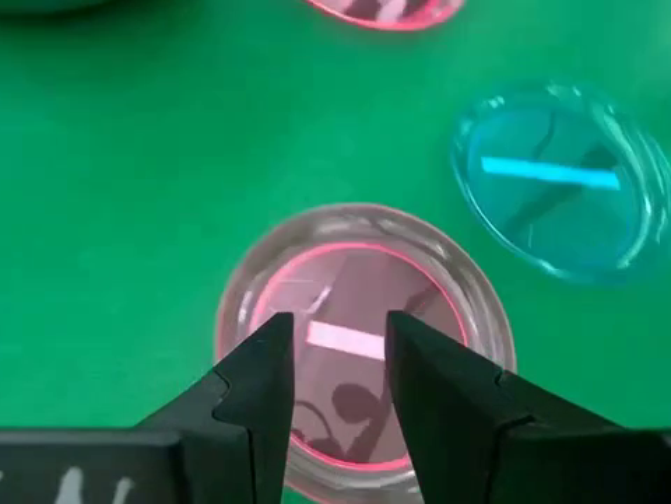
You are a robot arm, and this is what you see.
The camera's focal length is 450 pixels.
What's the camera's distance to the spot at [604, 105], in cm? Approx. 35.6 cm.
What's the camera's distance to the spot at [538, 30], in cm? Approx. 37.2 cm.
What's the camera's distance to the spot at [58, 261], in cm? Approx. 22.4 cm.
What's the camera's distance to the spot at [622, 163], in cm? Approx. 33.8 cm.
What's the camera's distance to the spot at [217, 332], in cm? Approx. 22.2 cm.
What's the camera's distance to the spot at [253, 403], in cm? Approx. 6.2 cm.
